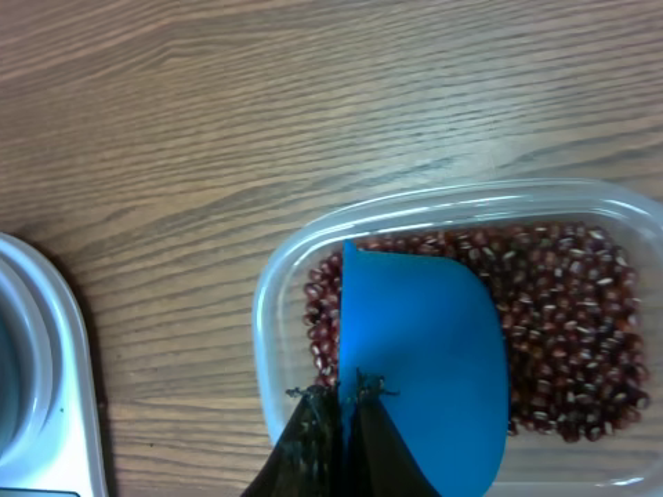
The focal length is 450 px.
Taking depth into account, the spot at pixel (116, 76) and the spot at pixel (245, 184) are 107 mm apart.
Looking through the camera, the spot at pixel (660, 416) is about 201 mm away.
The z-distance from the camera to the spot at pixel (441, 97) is 221 mm.
